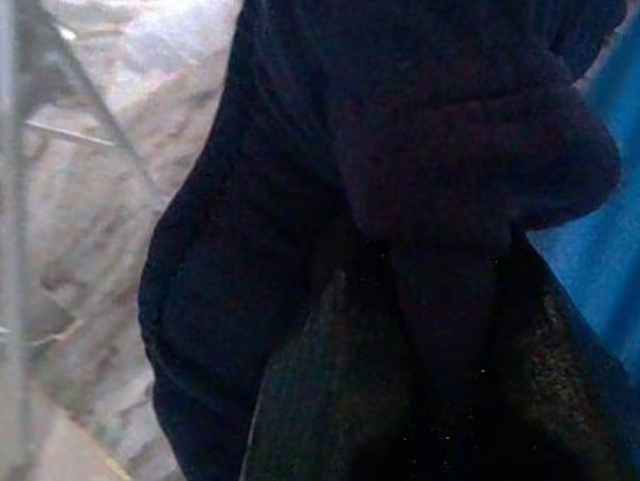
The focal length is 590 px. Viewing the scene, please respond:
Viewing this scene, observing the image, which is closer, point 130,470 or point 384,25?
point 384,25

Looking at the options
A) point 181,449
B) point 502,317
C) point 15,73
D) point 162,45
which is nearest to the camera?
point 502,317

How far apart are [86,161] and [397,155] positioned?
1.093m

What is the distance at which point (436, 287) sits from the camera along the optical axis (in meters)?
0.063

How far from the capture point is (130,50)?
123.2 centimetres

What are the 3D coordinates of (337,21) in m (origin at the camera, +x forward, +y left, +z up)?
(0.071, -0.002, 0.027)

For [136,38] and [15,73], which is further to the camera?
[136,38]

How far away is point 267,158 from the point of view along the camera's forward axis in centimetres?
10.0

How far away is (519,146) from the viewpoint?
0.208ft

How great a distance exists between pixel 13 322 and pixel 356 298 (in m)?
0.723

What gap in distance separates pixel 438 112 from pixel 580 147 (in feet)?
0.057

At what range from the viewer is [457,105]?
0.209ft

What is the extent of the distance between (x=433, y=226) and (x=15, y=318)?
2.369 ft

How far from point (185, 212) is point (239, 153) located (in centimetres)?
1.6

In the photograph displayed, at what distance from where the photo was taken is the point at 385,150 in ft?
0.212

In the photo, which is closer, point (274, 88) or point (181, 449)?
point (274, 88)

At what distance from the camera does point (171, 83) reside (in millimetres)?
1182

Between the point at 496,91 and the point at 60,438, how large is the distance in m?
0.875

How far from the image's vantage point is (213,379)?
0.356 ft

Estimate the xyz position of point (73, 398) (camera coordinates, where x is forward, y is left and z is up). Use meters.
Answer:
(0.844, 0.331, -0.212)

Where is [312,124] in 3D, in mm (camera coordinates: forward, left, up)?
(82, 1, 16)

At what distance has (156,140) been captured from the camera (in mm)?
1099

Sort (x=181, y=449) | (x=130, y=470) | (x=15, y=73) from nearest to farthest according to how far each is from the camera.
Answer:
1. (x=181, y=449)
2. (x=15, y=73)
3. (x=130, y=470)
